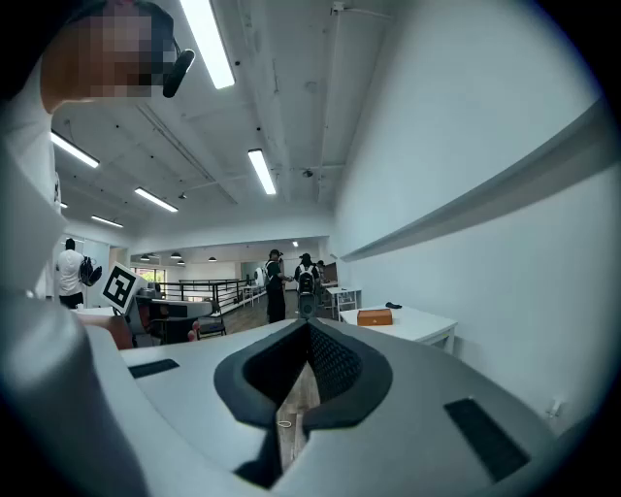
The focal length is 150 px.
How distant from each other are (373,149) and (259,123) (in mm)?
1721

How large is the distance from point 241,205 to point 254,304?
3.77 m

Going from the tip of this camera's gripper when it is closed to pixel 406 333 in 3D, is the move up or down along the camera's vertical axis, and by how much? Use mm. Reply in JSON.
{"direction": "down", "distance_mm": 448}

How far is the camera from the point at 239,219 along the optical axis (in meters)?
3.99

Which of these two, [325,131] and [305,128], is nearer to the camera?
[325,131]

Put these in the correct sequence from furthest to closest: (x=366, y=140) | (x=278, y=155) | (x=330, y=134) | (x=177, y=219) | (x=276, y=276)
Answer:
(x=177, y=219) → (x=276, y=276) → (x=278, y=155) → (x=330, y=134) → (x=366, y=140)

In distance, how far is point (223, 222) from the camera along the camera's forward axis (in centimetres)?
396.8

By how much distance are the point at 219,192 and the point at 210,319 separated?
3491 mm

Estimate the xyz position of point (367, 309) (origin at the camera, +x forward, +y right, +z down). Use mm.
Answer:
(1333, 566, 609)

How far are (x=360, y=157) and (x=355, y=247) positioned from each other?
1386 mm

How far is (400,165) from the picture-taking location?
103.8 cm

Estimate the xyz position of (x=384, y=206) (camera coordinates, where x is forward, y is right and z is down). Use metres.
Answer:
(1.397, 0.775, -0.426)

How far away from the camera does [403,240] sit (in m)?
1.37

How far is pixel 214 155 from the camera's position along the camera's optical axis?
7.395ft

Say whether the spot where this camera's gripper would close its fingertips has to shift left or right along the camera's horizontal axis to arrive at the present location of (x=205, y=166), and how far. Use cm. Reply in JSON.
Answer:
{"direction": "left", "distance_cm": 215.8}

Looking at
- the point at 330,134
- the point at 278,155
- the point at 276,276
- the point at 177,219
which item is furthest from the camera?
the point at 177,219

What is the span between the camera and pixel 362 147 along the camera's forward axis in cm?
165.6

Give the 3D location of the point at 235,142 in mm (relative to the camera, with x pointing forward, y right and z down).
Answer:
(2060, -1283, -1816)

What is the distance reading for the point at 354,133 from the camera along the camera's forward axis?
1.79 meters

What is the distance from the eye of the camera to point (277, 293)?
9.283ft

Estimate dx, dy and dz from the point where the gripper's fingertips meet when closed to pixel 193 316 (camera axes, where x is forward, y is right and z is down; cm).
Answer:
(8.0, -17.9, 5.8)

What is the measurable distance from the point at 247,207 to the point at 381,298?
13.225 ft

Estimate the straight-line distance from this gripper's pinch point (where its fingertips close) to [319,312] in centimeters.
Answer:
420.9

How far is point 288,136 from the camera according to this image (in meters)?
2.04

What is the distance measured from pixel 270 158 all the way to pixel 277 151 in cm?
41.0
